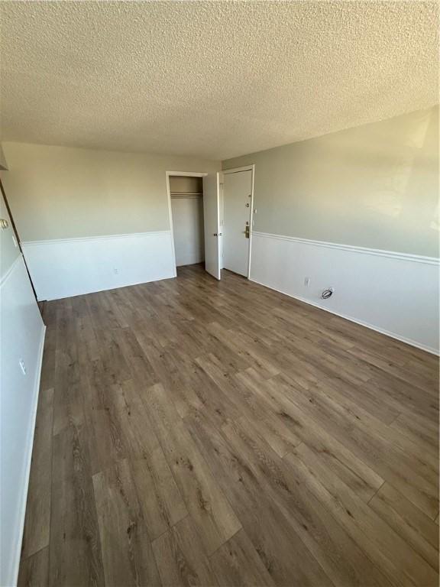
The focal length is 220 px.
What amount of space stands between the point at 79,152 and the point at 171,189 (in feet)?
6.00

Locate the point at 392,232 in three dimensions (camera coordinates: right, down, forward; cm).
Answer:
(186, -66, 241)

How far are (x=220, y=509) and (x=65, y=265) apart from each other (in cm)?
383

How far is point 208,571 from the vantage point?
3.14 ft

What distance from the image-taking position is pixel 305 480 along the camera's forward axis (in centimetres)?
128

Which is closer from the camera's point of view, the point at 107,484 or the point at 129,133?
the point at 107,484

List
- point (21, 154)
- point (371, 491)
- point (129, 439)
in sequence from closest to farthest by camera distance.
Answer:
point (371, 491), point (129, 439), point (21, 154)

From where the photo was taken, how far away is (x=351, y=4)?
951 mm

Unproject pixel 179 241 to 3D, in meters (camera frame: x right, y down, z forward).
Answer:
(-0.95, -1.22, 5.29)

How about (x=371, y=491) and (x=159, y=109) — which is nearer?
(x=371, y=491)

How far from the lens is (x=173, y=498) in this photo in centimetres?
120

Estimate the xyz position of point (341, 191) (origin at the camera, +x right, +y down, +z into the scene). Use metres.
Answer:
(1.49, -1.26, 2.75)

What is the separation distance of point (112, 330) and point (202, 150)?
3.09 metres

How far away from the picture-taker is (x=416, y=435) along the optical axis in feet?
5.00

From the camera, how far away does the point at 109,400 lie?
1805 millimetres

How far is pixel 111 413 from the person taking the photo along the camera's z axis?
66.7 inches

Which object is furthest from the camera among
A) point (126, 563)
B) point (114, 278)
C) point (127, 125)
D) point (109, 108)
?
point (114, 278)

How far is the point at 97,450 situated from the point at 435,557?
71.1 inches

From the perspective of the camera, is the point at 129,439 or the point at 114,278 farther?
the point at 114,278

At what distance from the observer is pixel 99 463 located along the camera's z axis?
1360 mm

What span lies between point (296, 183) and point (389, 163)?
3.79 feet

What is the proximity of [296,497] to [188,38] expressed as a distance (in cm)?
244

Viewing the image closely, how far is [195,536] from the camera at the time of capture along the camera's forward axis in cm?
106
